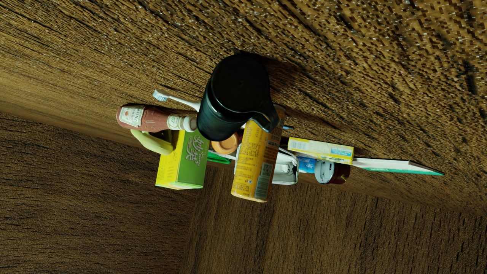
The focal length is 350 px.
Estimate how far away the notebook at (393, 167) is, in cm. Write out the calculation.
Edge pixels: (353, 165), (439, 171)
Actual span ≈ 21.2 cm
Span in pixels = √((439 − 353)² + (171 − 165)²) = 86 px
Depth = focal length × actual span / span in pixels = 350 × 21.2 / 86 = 86.3 cm
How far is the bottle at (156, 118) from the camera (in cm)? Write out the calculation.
Edge pixels: (116, 114), (196, 124)
Actual span ≈ 17.5 cm
Span in pixels = √((196 − 116)² + (124 − 114)²) = 81 px
Depth = focal length × actual span / span in pixels = 350 × 17.5 / 81 = 75.6 cm
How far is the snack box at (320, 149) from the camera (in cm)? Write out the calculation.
Edge pixels: (287, 145), (353, 156)
Actual span ≈ 14.9 cm
Span in pixels = √((353 − 287)² + (156 − 145)²) = 67 px
Depth = focal length × actual span / span in pixels = 350 × 14.9 / 67 = 77.8 cm
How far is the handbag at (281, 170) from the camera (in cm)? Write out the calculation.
Edge pixels: (235, 161), (298, 168)
Actual span ≈ 15.5 cm
Span in pixels = √((298 − 235)² + (168 − 161)²) = 63 px
Depth = focal length × actual span / span in pixels = 350 × 15.5 / 63 = 86.1 cm
